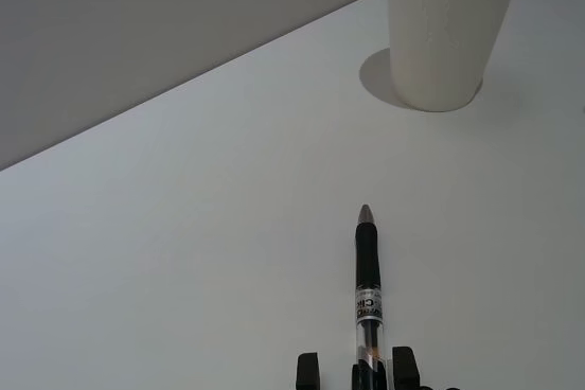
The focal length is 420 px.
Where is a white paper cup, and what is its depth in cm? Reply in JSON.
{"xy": [443, 23], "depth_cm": 23.8}
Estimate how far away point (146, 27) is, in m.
0.278
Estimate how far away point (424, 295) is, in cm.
20.4
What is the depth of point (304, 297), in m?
0.200
